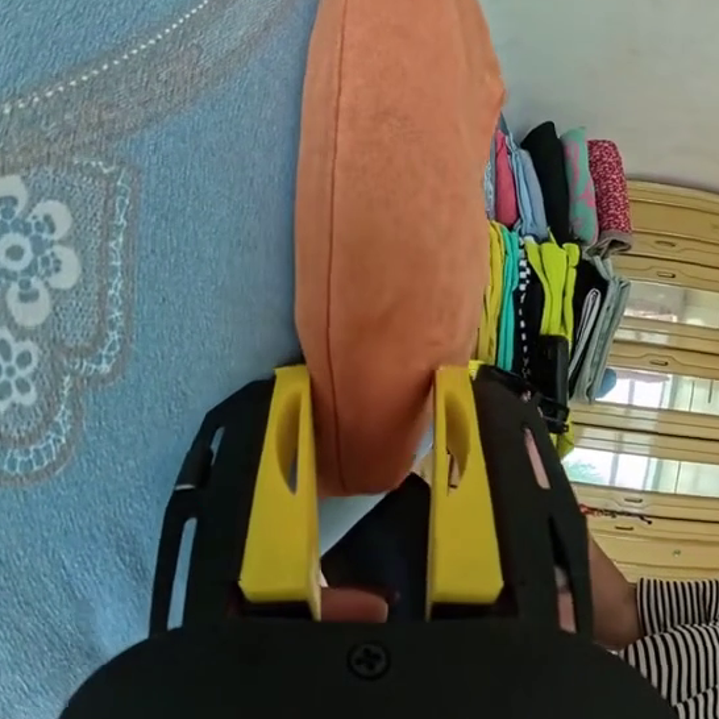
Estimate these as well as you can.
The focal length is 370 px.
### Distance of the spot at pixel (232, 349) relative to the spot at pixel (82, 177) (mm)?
82 millimeters

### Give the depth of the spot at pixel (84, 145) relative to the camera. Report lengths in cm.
7.8 centimeters

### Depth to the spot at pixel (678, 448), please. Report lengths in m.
1.266 meters

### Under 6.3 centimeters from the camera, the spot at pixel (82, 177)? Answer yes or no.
no

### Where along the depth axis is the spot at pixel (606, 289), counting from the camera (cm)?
86.0 centimeters

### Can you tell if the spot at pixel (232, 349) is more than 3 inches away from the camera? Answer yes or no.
yes

